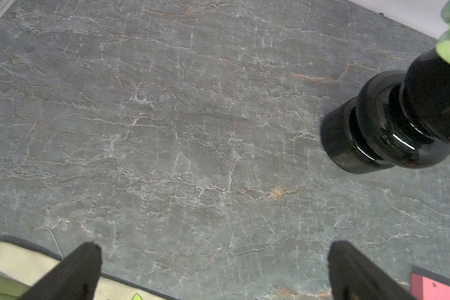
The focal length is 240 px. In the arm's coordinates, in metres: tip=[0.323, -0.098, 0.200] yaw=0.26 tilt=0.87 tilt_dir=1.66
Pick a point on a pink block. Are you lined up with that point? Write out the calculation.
Pink block: pixel (445, 299)
Where the gripper would land if lowered vertically: (176, 234)
Error right in the picture ≈ 0.305 m
Error up in the picture ≈ -0.066 m
Picture right, in the arm's axes = (cos(yaw), sin(yaw)) = (cos(0.26), sin(0.26)) = (0.966, 0.257)
Picture up, in the arm's axes = (-sin(yaw), cos(yaw)) = (-0.257, 0.966)
Move = error right * picture right + error up * picture up = 0.305 * (0.966, 0.257) + (-0.066) * (-0.257, 0.966) = (0.312, 0.015) m
Goal = tip + move = (0.323, -0.098) + (0.312, 0.015) = (0.635, -0.083) m
Length of the move = sqrt(0.312^2 + 0.015^2) = 0.312 m
Lined up (within 0.02 m)? 0.312 >= 0.02, so no
